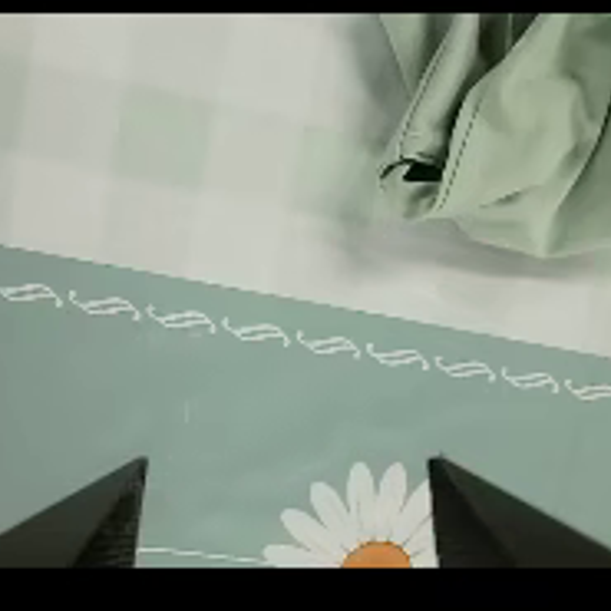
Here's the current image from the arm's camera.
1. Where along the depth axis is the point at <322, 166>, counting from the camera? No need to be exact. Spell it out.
three hundred sixty-four millimetres
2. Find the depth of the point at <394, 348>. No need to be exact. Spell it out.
three hundred eighty-one millimetres
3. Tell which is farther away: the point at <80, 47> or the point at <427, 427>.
the point at <427, 427>
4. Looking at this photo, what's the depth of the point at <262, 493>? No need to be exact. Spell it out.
three hundred seventy-eight millimetres
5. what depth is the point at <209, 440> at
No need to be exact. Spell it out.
three hundred seventy-one millimetres
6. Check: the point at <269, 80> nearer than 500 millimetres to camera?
yep
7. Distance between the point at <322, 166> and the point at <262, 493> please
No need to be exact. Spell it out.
one hundred sixty-four millimetres
